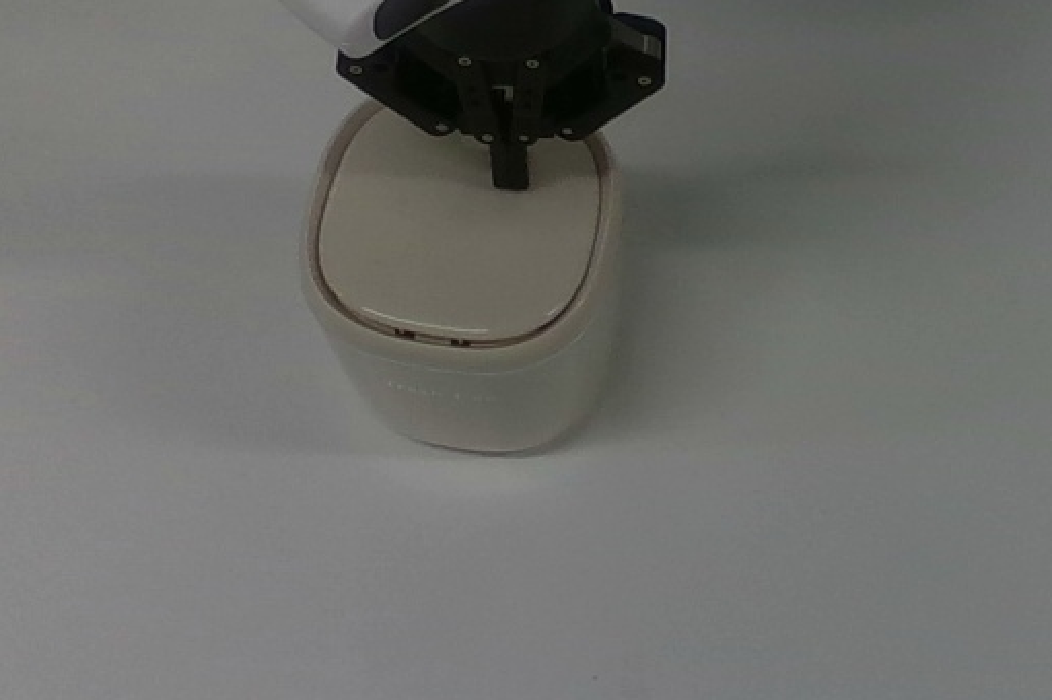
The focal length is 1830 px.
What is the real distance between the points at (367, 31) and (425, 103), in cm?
14.9
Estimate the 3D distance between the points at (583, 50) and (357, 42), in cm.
13.2
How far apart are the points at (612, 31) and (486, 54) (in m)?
0.07
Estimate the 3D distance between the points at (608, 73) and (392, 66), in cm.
8.2
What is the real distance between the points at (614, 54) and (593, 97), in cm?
2.4
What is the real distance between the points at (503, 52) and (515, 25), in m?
0.02
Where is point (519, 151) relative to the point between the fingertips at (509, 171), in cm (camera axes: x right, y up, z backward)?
0.8, 0.7, 3.5
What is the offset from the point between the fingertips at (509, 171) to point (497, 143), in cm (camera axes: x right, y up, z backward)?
0.0, 1.0, 4.1
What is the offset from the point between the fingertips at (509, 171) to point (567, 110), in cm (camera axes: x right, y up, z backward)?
2.8, 2.2, 4.8
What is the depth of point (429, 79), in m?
0.73
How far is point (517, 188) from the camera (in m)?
0.77
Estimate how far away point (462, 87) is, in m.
0.70
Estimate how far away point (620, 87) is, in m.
0.70
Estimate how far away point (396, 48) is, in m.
0.69
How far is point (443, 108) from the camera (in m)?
0.72
